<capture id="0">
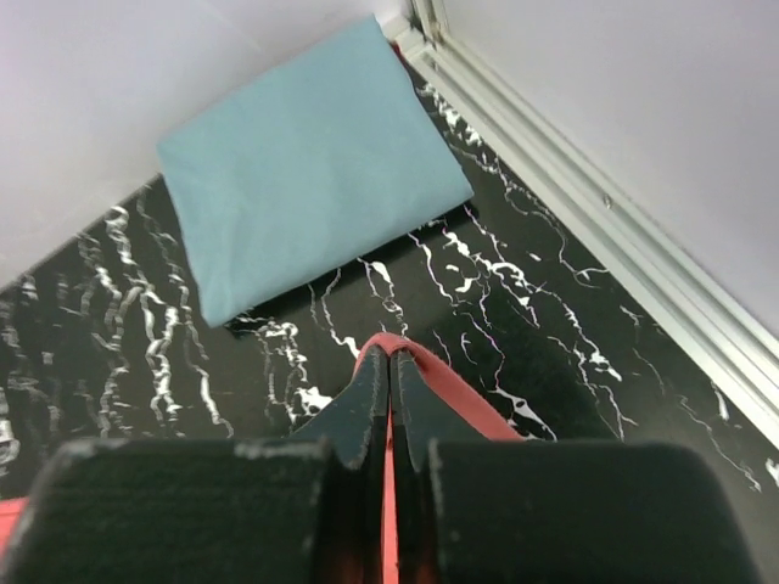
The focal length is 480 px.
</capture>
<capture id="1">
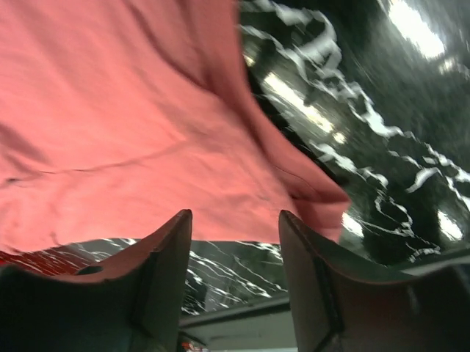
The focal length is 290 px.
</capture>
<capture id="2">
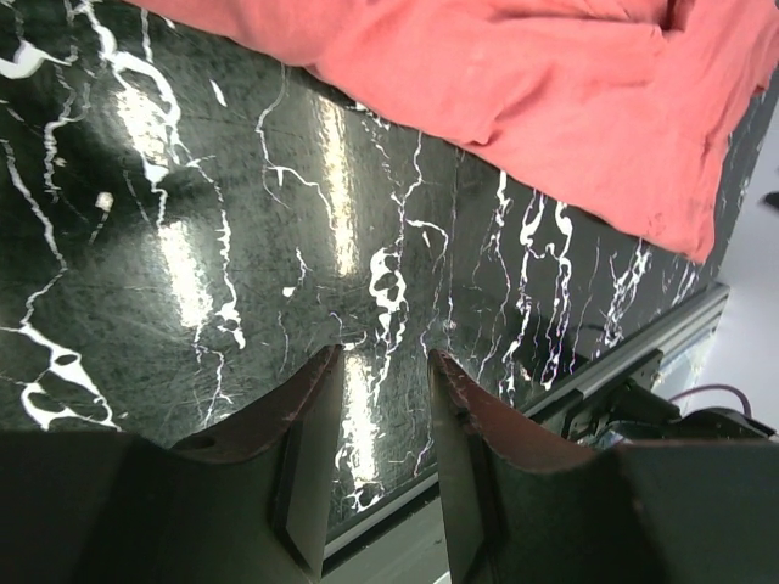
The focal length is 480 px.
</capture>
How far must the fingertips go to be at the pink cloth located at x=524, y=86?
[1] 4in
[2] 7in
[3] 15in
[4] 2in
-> [2]
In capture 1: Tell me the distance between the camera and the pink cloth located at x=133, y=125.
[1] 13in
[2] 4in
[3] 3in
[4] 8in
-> [4]
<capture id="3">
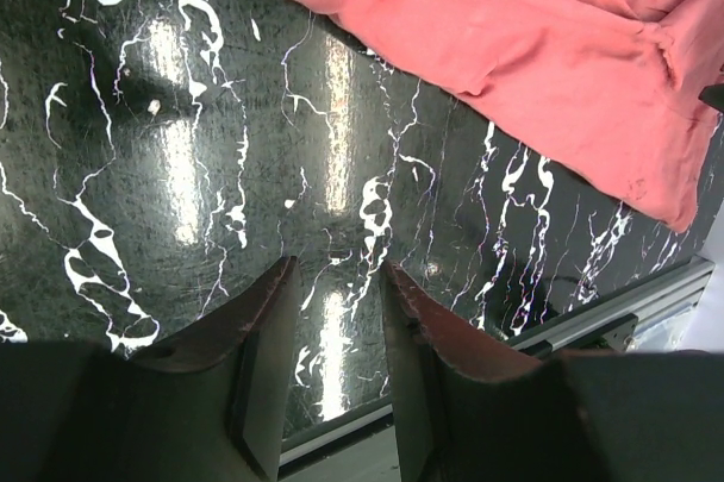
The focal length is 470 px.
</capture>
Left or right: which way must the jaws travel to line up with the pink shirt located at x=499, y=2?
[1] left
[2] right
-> [2]
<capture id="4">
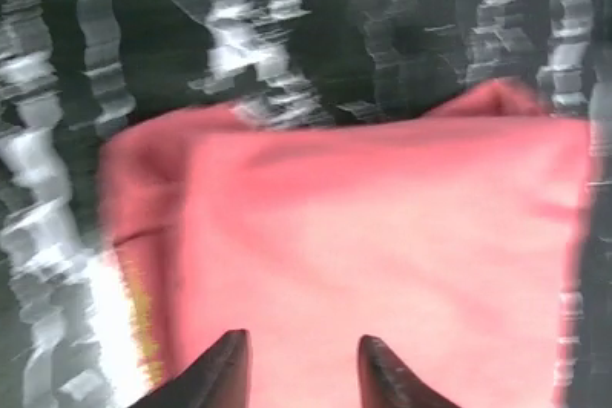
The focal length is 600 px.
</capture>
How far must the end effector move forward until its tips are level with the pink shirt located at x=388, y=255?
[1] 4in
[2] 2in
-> [1]
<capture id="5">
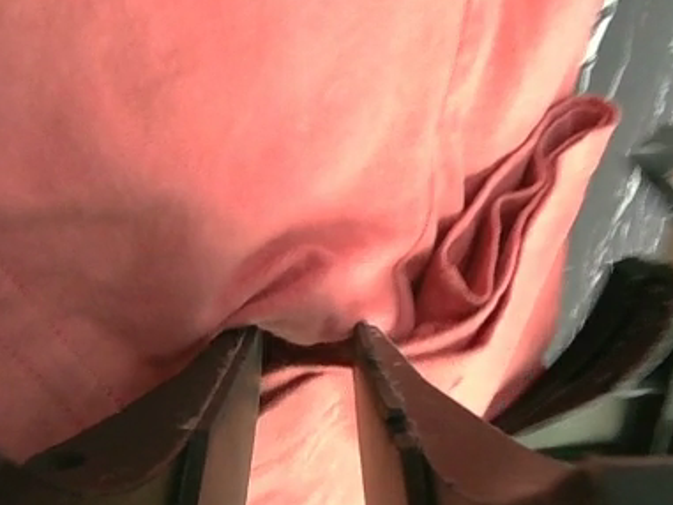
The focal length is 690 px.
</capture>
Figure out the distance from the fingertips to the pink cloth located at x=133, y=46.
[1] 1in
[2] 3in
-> [2]
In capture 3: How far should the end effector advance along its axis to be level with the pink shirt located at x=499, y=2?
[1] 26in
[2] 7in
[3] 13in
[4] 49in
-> [2]
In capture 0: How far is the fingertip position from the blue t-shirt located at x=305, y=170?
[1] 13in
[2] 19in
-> [1]
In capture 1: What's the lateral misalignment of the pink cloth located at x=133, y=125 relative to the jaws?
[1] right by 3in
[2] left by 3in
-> [2]
